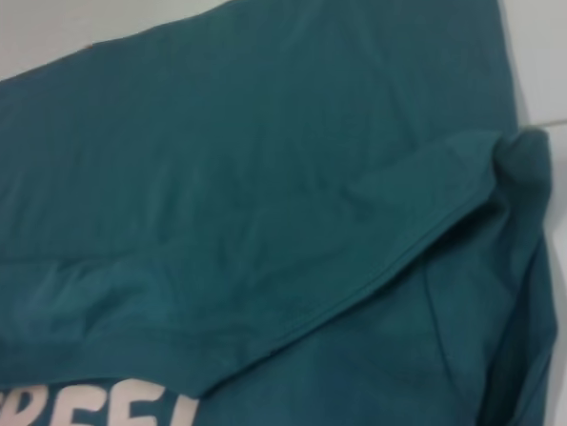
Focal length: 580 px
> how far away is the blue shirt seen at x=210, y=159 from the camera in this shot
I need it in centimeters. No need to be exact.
41cm
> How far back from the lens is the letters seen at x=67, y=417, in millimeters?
322mm
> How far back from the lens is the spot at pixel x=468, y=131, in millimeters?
330mm
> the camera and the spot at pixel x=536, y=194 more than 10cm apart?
yes
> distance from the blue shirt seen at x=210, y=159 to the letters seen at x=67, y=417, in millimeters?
189mm
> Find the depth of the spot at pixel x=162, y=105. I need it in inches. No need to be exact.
19in
